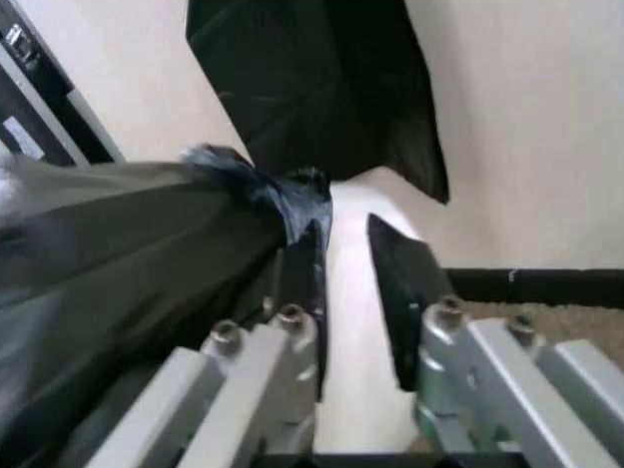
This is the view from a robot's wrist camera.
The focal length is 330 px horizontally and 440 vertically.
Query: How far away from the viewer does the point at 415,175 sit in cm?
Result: 38.7 centimetres
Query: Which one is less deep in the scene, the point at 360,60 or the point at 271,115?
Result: the point at 360,60
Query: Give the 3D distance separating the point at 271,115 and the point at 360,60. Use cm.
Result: 13.8 centimetres
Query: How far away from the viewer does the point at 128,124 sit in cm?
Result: 67.9 centimetres
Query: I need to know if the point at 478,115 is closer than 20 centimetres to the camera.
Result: no
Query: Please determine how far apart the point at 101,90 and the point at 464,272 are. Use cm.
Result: 74.0 centimetres
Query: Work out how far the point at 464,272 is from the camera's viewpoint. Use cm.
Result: 50.2 centimetres
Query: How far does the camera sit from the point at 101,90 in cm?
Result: 65.8 centimetres
